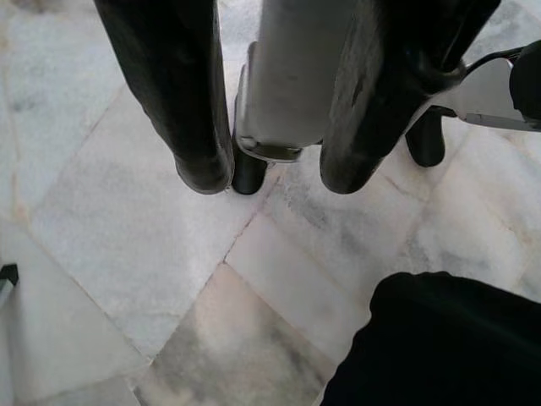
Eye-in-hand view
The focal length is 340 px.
Let me know the depth of pixel (x=232, y=260). Use cm. Digits only.

62.5

Looking at this photo, what's the depth of pixel (x=374, y=266) (cm)? Digits only.

65.8

Pixel (x=310, y=214) from pixel (x=417, y=157), distance (cm)? Digits only.

24.0

i need the depth for pixel (x=61, y=257)
Use cm. Digits only.

59.1

Would pixel (x=417, y=157) be more than 200 centimeters from the camera in this shot? Reply YES or NO.

NO

distance from camera to pixel (x=245, y=24) (cm)? Digits only.

61.6

Depth to pixel (x=55, y=365), please. Use cm. Digits only.

59.1

